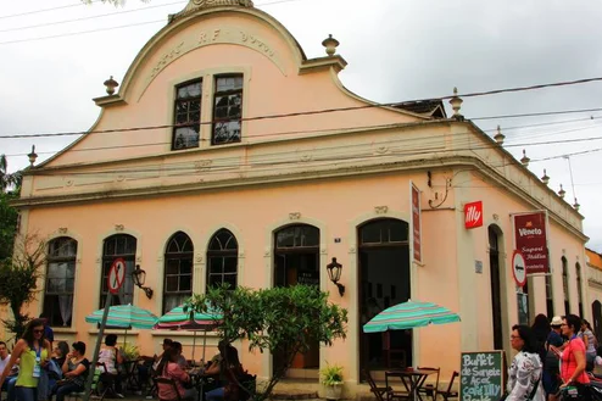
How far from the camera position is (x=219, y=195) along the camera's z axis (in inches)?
641

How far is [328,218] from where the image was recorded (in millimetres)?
14744

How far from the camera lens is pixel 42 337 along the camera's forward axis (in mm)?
9591

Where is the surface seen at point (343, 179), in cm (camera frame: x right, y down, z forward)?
(96, -48, 1469)

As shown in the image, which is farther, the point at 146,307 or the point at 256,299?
the point at 146,307

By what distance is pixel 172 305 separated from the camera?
54.0 ft

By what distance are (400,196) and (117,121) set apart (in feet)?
29.7

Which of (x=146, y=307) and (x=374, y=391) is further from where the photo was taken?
(x=146, y=307)

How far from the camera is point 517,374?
6.69m

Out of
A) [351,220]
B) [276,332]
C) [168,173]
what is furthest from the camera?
[168,173]

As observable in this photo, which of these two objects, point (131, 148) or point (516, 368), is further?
point (131, 148)

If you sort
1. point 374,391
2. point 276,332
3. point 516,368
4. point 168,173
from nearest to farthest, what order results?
1. point 516,368
2. point 276,332
3. point 374,391
4. point 168,173

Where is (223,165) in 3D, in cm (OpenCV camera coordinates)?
(-197, -90, 1641)

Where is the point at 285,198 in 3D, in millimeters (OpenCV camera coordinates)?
(-362, -60, 15374)

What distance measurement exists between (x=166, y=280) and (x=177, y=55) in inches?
246

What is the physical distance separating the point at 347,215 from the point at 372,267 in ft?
11.7

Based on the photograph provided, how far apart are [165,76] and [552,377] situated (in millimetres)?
12640

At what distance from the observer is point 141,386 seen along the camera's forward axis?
49.2ft

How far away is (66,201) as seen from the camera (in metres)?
18.6

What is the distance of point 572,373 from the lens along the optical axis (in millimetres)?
8251

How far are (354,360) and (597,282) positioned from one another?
57.1 ft

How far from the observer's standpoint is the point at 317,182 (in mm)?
15013

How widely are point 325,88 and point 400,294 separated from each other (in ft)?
20.8
